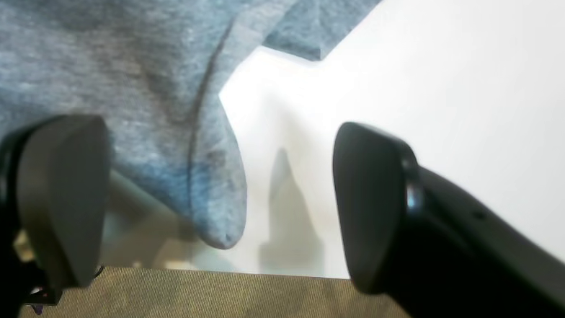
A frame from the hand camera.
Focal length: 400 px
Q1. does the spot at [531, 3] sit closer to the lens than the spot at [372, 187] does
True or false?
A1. false

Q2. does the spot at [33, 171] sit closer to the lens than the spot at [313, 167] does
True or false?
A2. true

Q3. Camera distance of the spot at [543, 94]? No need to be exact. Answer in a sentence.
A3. The z-distance from the camera to the spot at [543, 94] is 205 mm.

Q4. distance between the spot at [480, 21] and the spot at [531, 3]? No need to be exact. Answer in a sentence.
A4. The segment joining the spot at [480, 21] and the spot at [531, 3] has a length of 25 mm.

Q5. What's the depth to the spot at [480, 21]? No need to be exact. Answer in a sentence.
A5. Along the camera's viewing axis, the spot at [480, 21] is 186 mm out.

